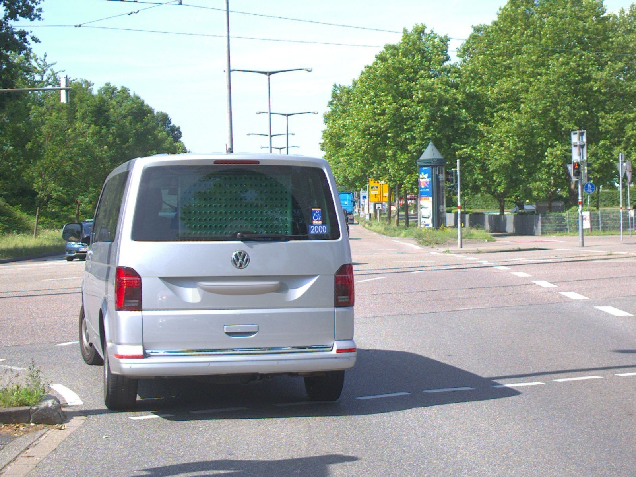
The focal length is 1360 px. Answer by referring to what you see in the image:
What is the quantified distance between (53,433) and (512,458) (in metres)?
3.25

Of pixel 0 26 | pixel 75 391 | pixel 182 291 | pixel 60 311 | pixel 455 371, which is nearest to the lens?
pixel 182 291

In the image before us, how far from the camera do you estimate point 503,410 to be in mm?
10560

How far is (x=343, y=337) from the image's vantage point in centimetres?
974

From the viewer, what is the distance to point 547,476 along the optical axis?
7984 millimetres

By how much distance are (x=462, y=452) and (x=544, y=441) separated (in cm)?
76

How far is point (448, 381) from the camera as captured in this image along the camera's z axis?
39.9ft

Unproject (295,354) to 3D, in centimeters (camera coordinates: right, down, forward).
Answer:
(-16, 82, 965)

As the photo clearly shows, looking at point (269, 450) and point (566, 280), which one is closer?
point (269, 450)

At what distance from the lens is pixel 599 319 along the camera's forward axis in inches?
720

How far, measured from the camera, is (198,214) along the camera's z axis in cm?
967

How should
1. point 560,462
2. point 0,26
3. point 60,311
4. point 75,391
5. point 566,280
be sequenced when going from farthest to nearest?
point 0,26 > point 566,280 > point 60,311 > point 75,391 > point 560,462

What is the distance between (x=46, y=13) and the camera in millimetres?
60511

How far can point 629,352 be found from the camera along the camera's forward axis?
14343mm

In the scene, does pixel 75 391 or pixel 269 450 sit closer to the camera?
pixel 269 450

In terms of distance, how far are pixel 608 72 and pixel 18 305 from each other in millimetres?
61753

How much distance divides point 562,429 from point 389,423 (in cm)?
125

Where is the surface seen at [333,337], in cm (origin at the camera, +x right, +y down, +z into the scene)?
(11, 70, 972)

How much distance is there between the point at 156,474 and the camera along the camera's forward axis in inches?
321

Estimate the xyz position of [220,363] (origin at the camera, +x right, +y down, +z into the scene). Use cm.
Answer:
(-68, 87, 952)

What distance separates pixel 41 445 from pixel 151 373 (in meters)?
0.89

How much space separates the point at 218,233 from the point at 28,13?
173 feet

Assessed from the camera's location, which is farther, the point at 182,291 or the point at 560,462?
the point at 182,291
